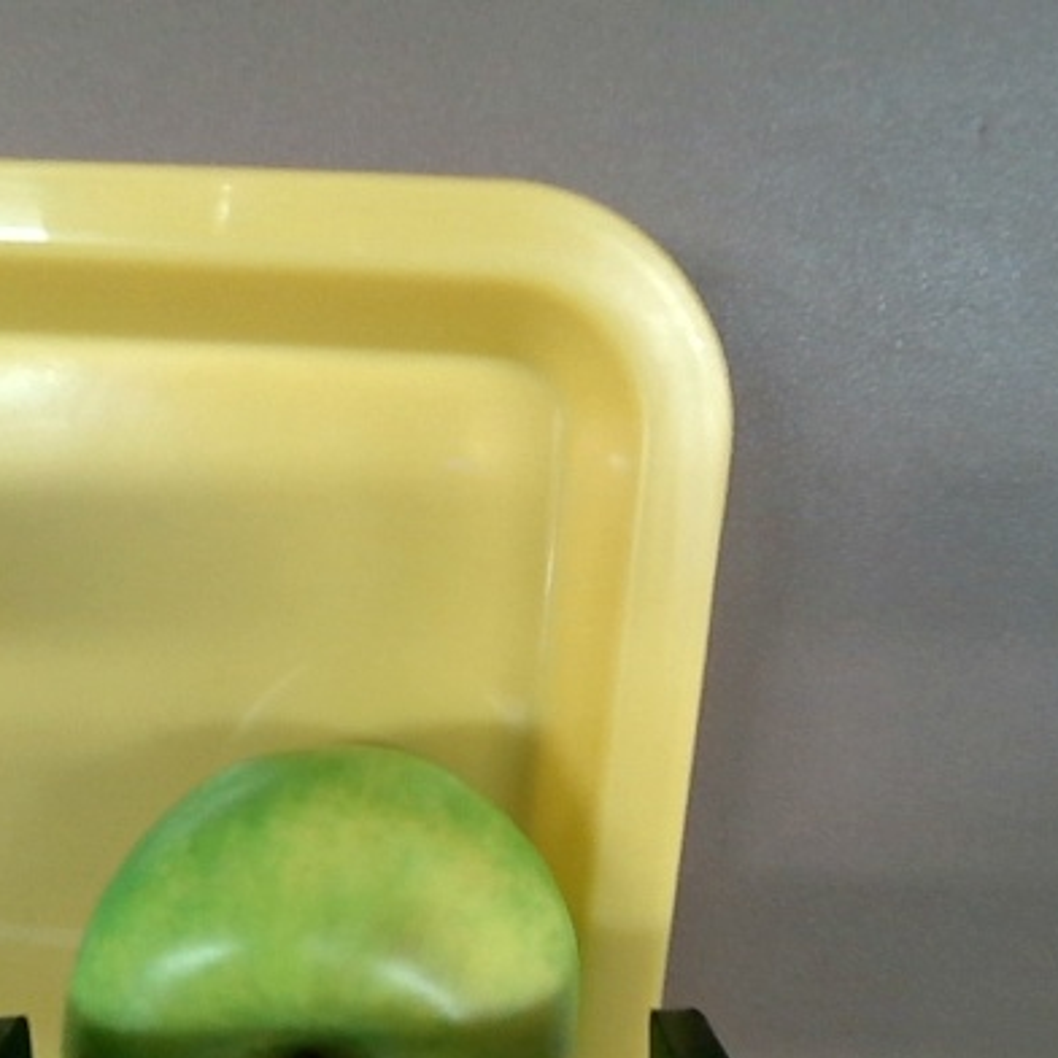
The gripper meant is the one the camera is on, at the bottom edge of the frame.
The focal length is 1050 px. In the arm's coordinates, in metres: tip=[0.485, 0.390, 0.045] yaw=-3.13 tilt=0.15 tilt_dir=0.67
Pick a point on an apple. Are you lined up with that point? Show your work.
Apple: at (317, 1026)
Where the gripper would land: (342, 1032)
Gap right in the image ≈ 0.001 m
Gap up in the image ≈ 0.015 m
Image right, in the arm's axes = (cos(yaw), sin(yaw)) = (cos(-3.13), sin(-3.13)) = (-1.000, -0.012)
Image up, in the arm's axes = (-sin(yaw), cos(yaw)) = (0.012, -1.000)
Move = gap right × image right + gap up × image up = 0.001 × (-1.000, -0.012) + 0.015 × (0.012, -1.000) = (-0.001, -0.015) m
Target = tip + move = (0.485, 0.390) + (-0.001, -0.015) = (0.484, 0.375) m
Length of the move = √((-0.001)² + (-0.015)²) = 0.015 m
Lined up (within 0.02 m)? 0.015 < 0.02, so yes
